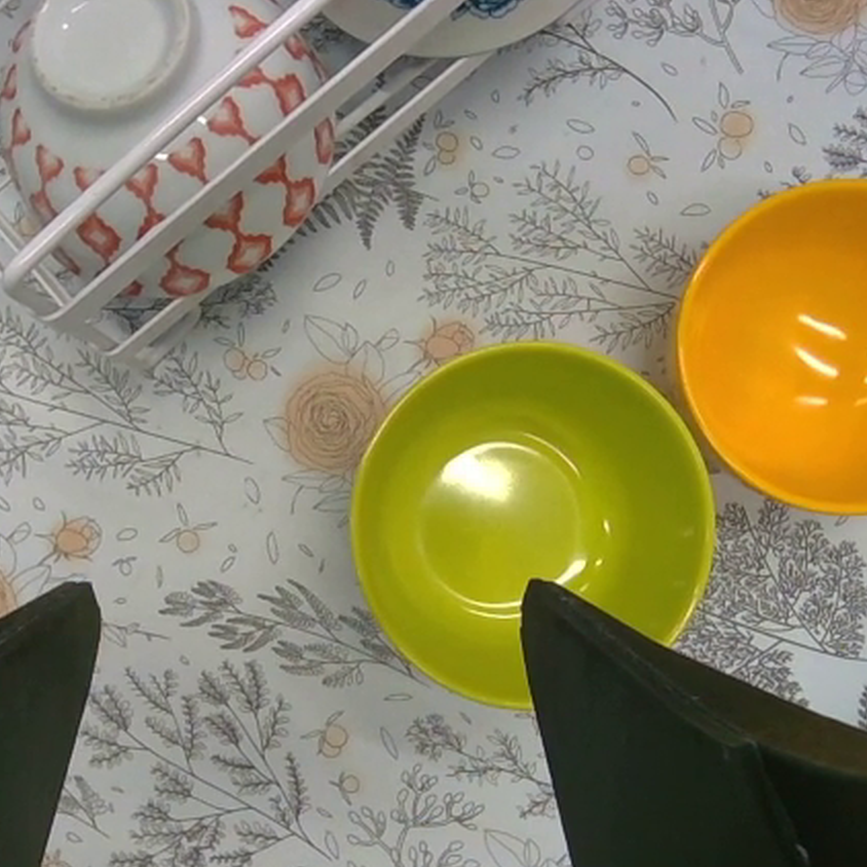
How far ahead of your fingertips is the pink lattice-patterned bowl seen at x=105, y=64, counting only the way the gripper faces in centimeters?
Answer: 16.1 cm.
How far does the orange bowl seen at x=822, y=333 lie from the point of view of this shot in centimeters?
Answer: 29.8 cm.
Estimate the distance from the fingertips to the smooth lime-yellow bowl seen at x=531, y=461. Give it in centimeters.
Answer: 16.5 cm.
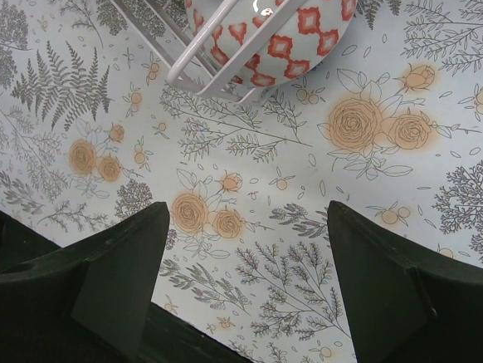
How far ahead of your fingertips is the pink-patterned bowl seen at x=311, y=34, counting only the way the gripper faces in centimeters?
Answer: 9.5 cm.
